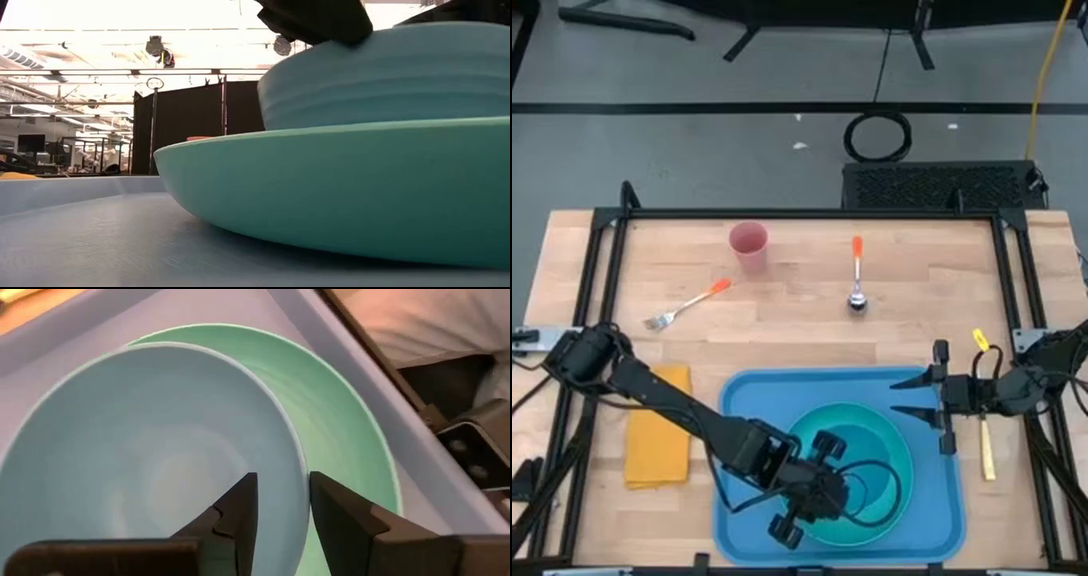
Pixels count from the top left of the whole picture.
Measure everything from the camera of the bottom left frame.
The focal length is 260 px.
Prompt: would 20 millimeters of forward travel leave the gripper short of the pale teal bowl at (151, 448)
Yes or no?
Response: Yes

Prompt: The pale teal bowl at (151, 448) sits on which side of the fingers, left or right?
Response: Left

